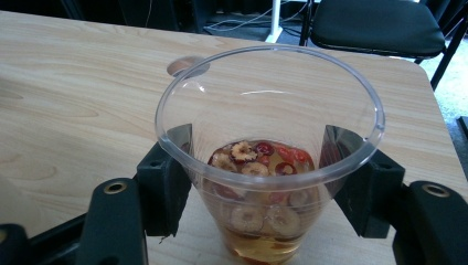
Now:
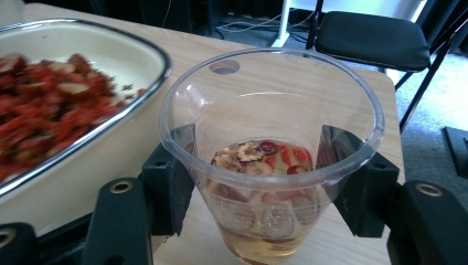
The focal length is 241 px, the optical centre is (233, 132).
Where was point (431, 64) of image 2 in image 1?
[446, 48]
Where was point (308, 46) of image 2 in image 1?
[303, 40]
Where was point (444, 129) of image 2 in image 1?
[459, 120]
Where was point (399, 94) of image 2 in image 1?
hidden
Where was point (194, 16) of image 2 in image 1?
[180, 16]
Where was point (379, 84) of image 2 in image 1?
[403, 76]
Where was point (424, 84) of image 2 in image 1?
[440, 70]
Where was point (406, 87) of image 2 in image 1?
hidden
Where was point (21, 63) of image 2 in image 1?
out of view
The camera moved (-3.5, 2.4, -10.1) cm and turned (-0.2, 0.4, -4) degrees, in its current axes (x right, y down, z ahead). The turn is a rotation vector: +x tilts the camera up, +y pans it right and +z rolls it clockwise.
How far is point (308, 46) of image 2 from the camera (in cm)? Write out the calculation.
Match in image 1: (303, 40)
Lens distortion: small
Without the rotation = (303, 40) rotated by (0.2, -0.4, 4) degrees = (308, 44)
Parallax in y = 44 - 46 = -2 px, too small to triangulate
Depth: about 88.8 cm
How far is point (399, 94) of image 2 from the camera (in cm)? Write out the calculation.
Match in image 1: hidden, so can't triangulate
Depth: about 129.5 cm
